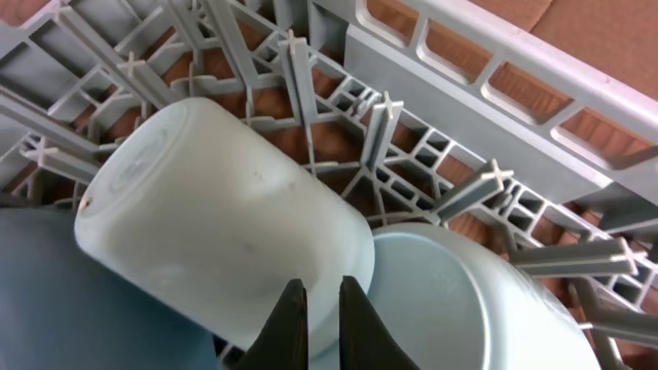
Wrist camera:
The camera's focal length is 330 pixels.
1. quick q: point (520, 126) under 10 centimetres from the cam? Return a boolean.
false
2. From the camera's point of view, how much farther is point (150, 25) than point (486, 349)?
approx. 16 centimetres
3. does point (625, 350) sit closer to the lens than point (567, 259) does
Return a boolean.
false
4. Tell me how far into the scene point (173, 22) sits, measured from the camera.
approx. 23 centimetres
5. Calculate the distance from point (486, 349) to point (567, 259).
approx. 8 centimetres
6. Roughly how far is point (150, 25) from point (173, 22) in the actual scene?
approx. 4 centimetres
7. please estimate depth for point (592, 82)
approx. 13 centimetres
